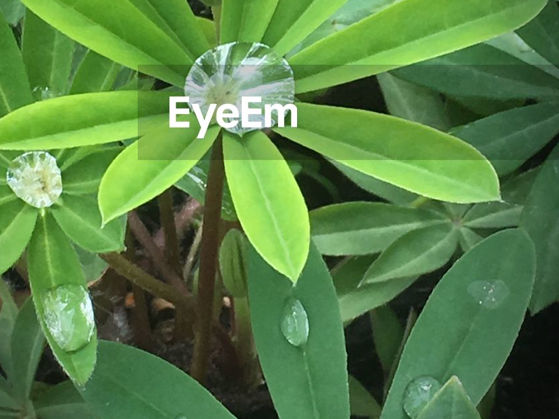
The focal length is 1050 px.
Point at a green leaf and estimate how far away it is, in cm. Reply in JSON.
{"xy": [454, 343], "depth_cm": 17.0}
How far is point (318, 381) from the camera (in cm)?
17.2
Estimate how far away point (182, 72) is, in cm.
16.9
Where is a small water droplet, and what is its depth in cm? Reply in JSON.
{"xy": [69, 316], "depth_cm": 16.6}
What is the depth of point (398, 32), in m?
0.16
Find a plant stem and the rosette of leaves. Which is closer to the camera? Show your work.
Plant stem: at (209, 263), depth ≈ 18.7 cm
Rosette of leaves: at (249, 13), depth ≈ 16.6 cm
Depths: 16.6 < 18.7
Answer: rosette of leaves
